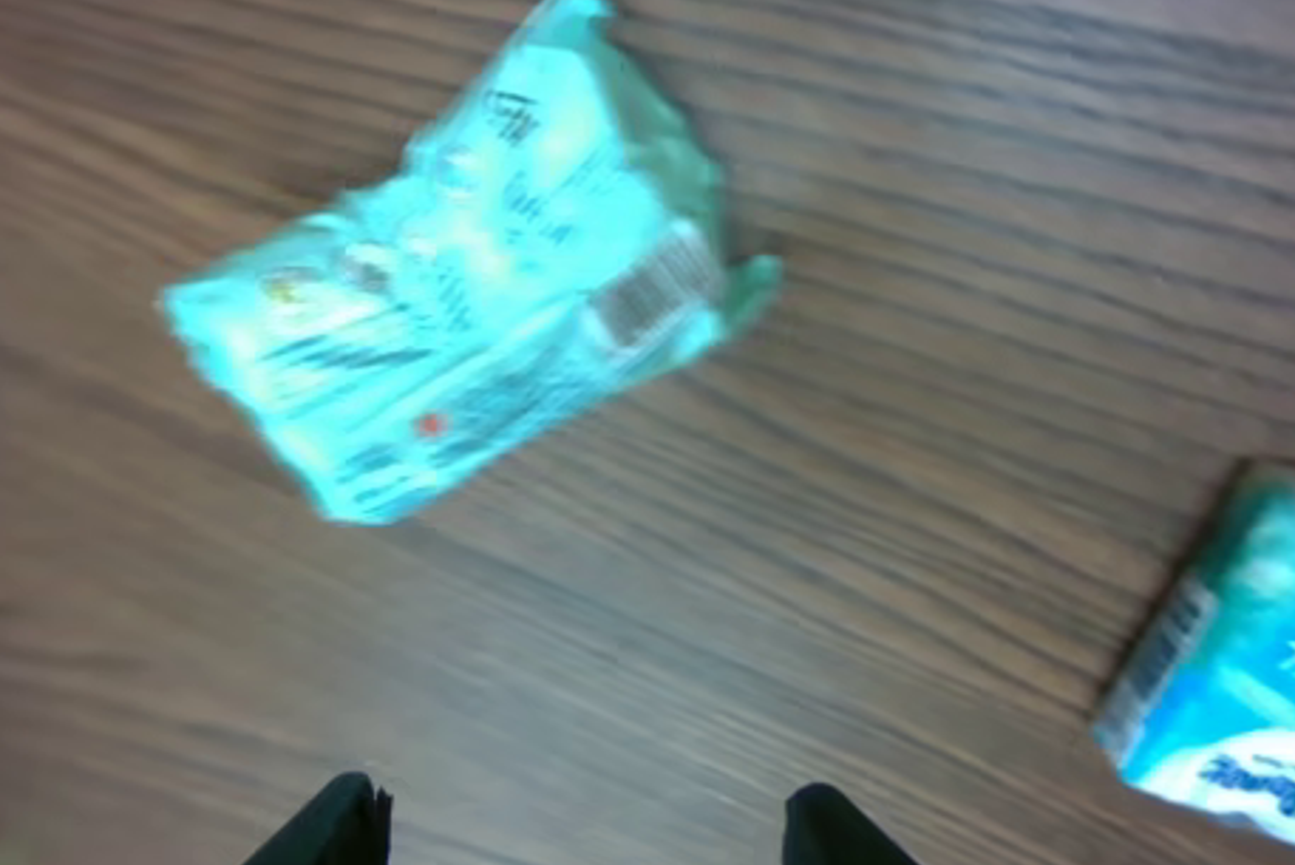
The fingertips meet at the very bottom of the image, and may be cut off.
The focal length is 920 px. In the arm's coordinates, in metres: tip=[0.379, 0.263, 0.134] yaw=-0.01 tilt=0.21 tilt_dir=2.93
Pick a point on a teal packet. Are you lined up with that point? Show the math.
Teal packet: at (508, 282)
Going straight down, the gripper lands at: (732, 422)
Gap right in the image ≈ -0.041 m
Gap up in the image ≈ 0.039 m
Image right, in the arm's axes = (cos(yaw), sin(yaw)) = (cos(-0.01), sin(-0.01)) = (1.000, -0.010)
Image up, in the arm's axes = (-sin(yaw), cos(yaw)) = (0.010, 1.000)
Move = gap right × image right + gap up × image up = -0.041 × (1.000, -0.010) + 0.039 × (0.010, 1.000) = (-0.041, 0.039) m
Goal = tip + move = (0.379, 0.263) + (-0.041, 0.039) = (0.338, 0.302) m
Length of the move = √((-0.041)² + 0.039²) = 0.057 m
Lined up (within 0.02 m)? 0.057 ≥ 0.02, so no
